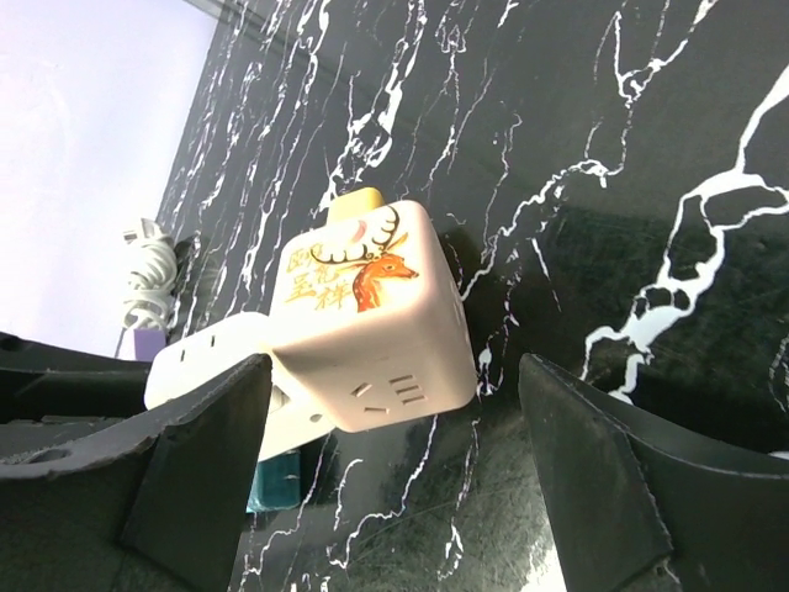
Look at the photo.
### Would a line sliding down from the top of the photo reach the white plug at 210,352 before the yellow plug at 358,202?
no

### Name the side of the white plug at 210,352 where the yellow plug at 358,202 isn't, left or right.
left

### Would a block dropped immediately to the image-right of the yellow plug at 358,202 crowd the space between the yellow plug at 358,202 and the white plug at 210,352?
no

